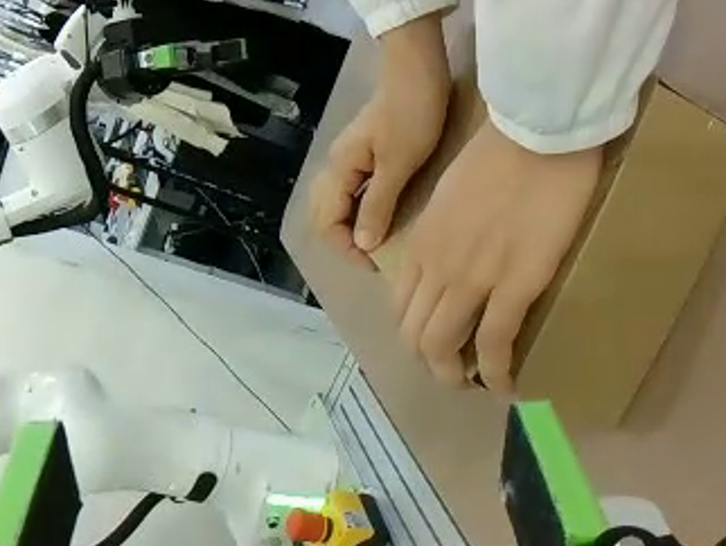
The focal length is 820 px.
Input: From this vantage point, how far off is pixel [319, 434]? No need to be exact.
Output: ~109 centimeters.
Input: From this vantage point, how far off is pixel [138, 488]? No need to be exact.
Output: ~92 centimeters.
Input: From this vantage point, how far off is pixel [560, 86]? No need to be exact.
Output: ~37 centimeters.
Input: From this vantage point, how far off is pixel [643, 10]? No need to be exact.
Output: ~35 centimeters.
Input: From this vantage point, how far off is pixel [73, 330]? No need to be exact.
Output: ~196 centimeters.
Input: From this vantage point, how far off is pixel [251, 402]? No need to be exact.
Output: ~216 centimeters.
